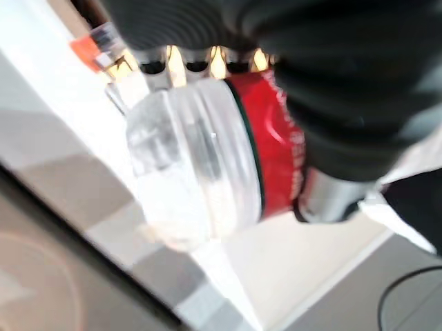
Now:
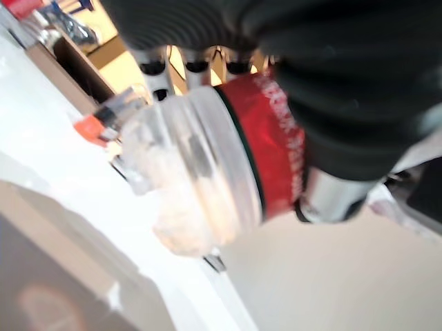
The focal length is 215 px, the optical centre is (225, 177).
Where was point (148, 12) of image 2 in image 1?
on the gripper
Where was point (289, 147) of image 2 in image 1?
moved
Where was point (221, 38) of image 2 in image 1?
on the gripper
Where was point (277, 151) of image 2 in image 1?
moved
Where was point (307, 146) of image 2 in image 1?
on the gripper
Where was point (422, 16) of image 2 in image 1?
on the gripper
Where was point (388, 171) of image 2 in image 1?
on the gripper
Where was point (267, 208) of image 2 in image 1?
on the gripper
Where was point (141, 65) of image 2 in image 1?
on the gripper
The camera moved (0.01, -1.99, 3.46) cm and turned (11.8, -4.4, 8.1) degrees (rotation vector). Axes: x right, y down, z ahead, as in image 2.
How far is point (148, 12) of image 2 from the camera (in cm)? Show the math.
Same point in image 1: it moves with the camera, so can't triangulate
Depth by eye: about 7.0 cm
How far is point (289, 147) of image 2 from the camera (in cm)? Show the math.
Same point in image 1: it moved, so can't triangulate
Depth by eye: about 8.7 cm
